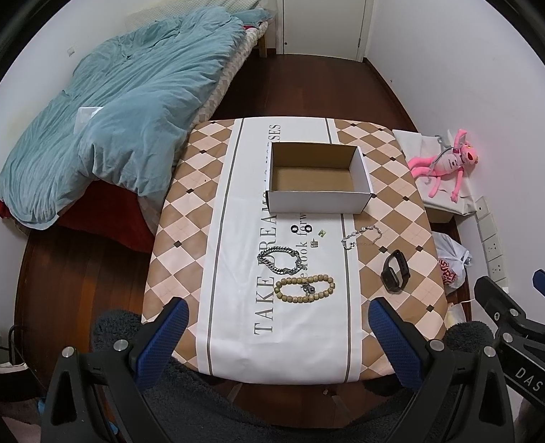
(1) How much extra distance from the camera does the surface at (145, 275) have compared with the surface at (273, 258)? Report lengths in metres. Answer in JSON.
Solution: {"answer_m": 0.432}
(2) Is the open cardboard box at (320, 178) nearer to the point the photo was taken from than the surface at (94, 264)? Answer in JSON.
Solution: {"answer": true}
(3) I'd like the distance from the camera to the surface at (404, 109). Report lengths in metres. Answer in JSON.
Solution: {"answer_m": 1.210}
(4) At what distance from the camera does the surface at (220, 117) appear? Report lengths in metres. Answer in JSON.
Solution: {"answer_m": 1.275}
